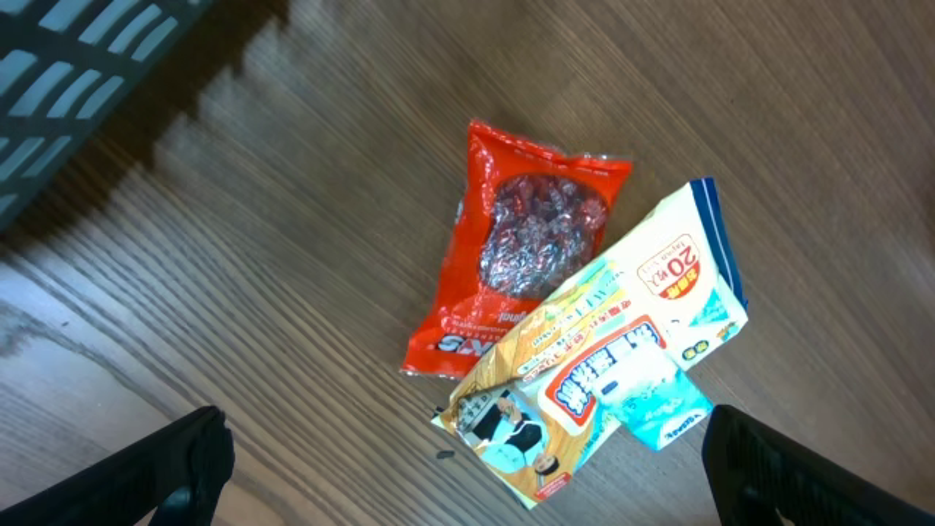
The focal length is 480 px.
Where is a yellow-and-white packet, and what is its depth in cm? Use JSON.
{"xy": [607, 358], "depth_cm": 29.1}
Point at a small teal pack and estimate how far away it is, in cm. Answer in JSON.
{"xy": [666, 409], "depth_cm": 30.2}
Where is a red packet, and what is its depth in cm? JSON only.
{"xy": [526, 241], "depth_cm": 27.6}
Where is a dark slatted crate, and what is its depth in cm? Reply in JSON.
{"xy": [67, 73], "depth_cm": 17.4}
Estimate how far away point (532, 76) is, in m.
0.30
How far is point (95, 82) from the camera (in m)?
0.20
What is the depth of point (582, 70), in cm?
30.2
